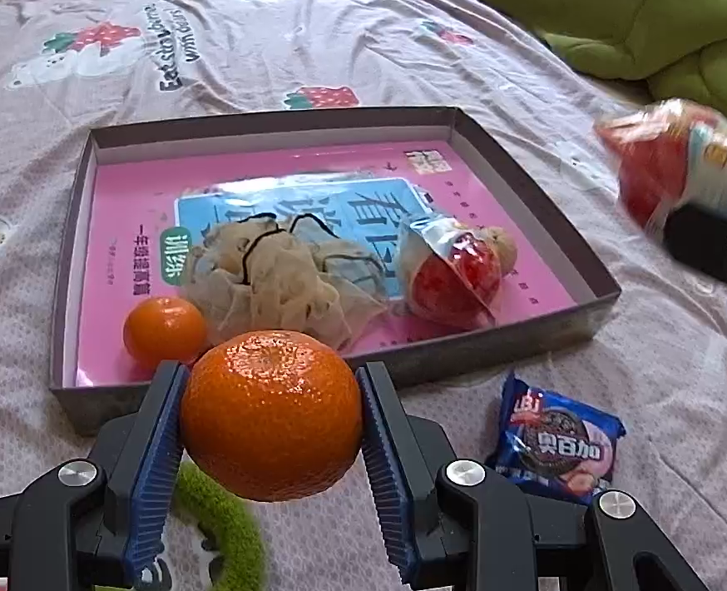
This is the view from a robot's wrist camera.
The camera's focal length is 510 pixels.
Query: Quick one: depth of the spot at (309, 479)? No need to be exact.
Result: approx. 4 inches
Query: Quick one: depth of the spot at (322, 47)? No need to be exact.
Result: approx. 21 inches
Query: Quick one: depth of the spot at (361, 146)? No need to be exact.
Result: approx. 15 inches
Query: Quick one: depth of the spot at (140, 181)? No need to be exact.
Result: approx. 13 inches
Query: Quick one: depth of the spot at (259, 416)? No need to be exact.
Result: approx. 4 inches
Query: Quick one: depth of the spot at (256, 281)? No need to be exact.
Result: approx. 9 inches
